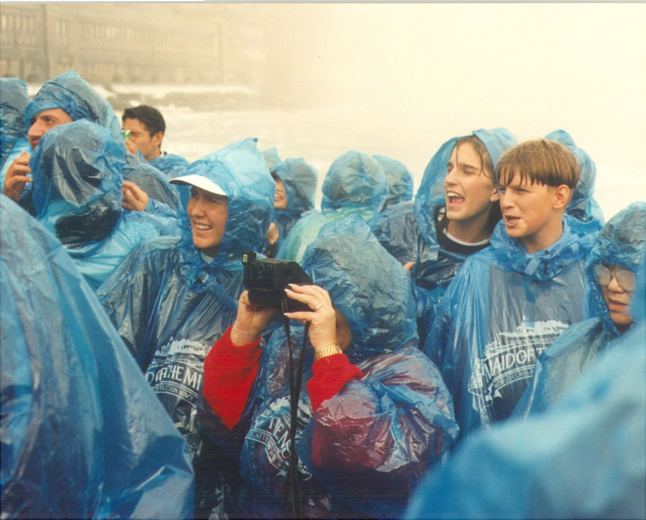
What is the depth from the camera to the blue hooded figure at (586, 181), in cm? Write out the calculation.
Edge pixels: (562, 129), (588, 222)
Physical size parallel to the image plane ≈ 32.4 cm
Size in pixels = sqrt((588 - 562)^2 + (222 - 129)^2) = 97 px
Focal length ≈ 640 px
Distance = focal length * physical size / size in pixels = 640 * 32.4 / 97 = 213.8 cm
